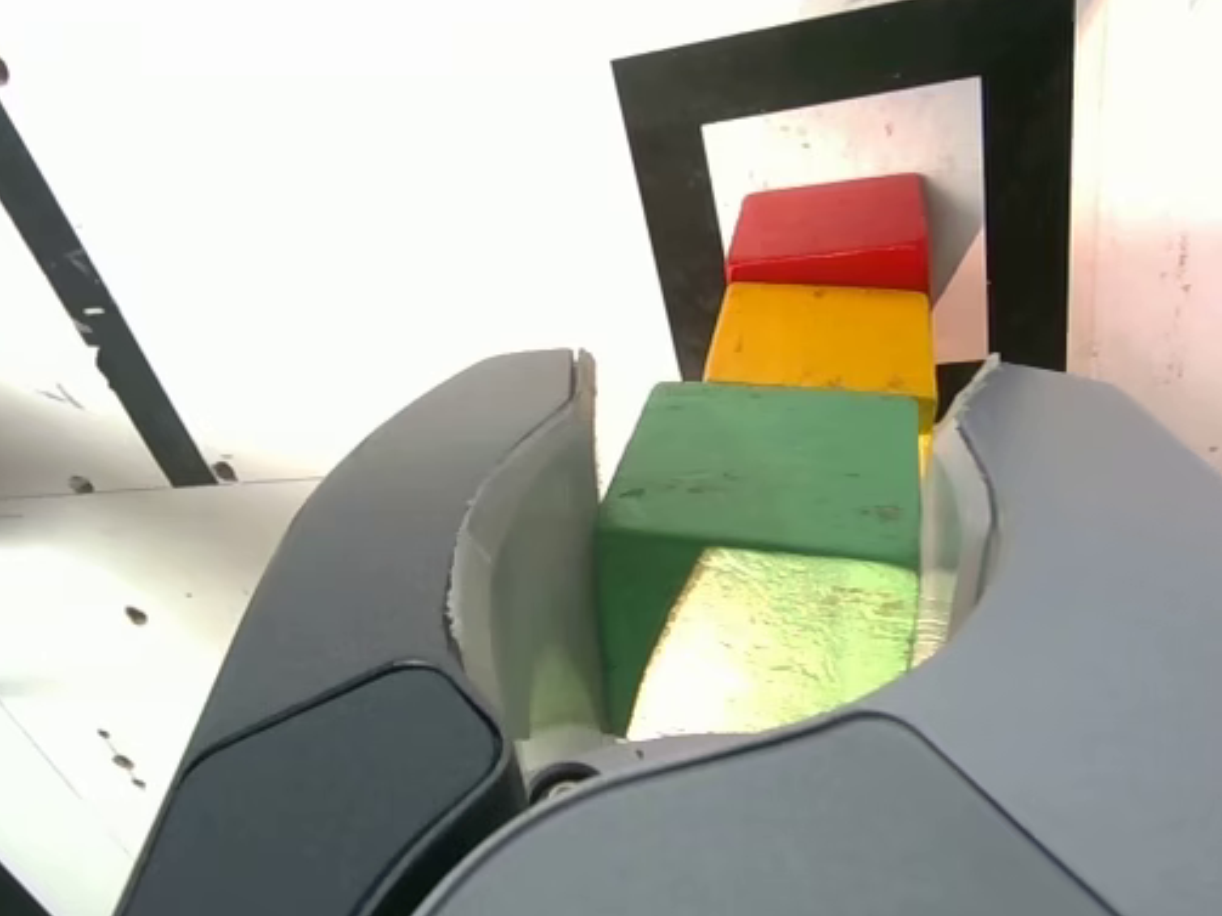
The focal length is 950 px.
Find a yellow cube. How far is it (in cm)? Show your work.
Location: (783, 334)
Edge pixels: (723, 315), (933, 365)
Apparent size = √((933 − 723)² + (365 − 315)²) = 216 px
True size ≈ 4.3 cm
Distance from the camera = focal length × true size / apparent size = 950 × 4.3 / 216 = 18.9 cm
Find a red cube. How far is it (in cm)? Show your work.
Location: (853, 232)
Edge pixels: (734, 234), (926, 234)
Apparent size = 926 − 734 = 192 px
True size ≈ 4.1 cm
Distance from the camera = focal length × true size / apparent size = 950 × 4.1 / 192 = 20.3 cm
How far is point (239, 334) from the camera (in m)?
0.288
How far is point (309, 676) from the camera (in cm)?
7.4
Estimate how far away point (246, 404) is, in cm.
30.4
